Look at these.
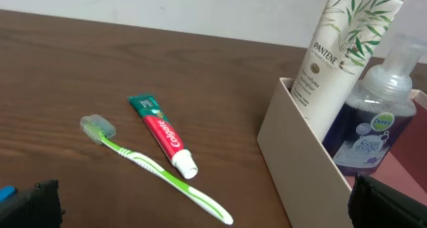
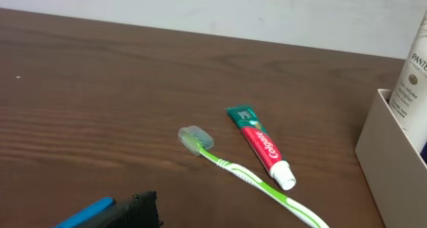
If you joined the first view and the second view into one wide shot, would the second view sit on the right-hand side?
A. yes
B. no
B
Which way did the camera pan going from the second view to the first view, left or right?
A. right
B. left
A
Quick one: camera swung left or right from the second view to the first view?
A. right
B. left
A
